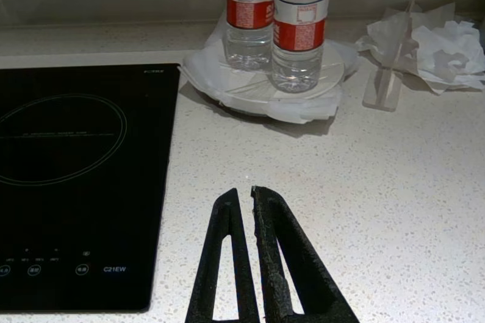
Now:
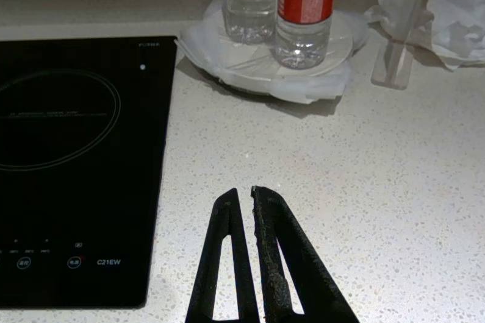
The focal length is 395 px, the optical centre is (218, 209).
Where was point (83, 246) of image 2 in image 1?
[91, 254]
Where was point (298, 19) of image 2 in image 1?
[292, 47]
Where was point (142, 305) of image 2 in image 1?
[146, 309]
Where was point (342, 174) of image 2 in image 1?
[336, 188]
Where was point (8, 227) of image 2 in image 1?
[19, 237]
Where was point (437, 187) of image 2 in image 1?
[425, 200]
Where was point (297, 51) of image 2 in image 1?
[292, 76]
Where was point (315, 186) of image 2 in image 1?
[310, 200]
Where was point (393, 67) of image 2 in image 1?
[383, 91]
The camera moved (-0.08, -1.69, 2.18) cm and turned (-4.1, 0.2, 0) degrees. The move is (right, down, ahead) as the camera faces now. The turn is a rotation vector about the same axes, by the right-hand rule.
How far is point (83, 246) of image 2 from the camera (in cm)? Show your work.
Match in image 1: (91, 254)
Lens distortion: small
Corrected for the turn = (91, 254) rotated by (4.1, -0.2, 0) degrees = (90, 226)
Shift in y = 226 - 246 = -20 px
Pixels from centre = 226 - 209 = 17 px
Depth = (focal length * move down - pixels from centre * move ahead) / shift = (395 * (-1.69) - 17 * 2.18) / (-20) = (-667.55 - 37.06) / (-20) = -704.61 / (-20) = 35.2 cm
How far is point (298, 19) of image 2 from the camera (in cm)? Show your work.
Match in image 1: (292, 47)
Lens distortion: small
Corrected for the turn = (292, 47) rotated by (4.1, -0.2, 0) degrees = (293, 13)
Shift in y = 13 - 19 = -6 px, too small to triangulate
Depth by eye: about 42.3 cm
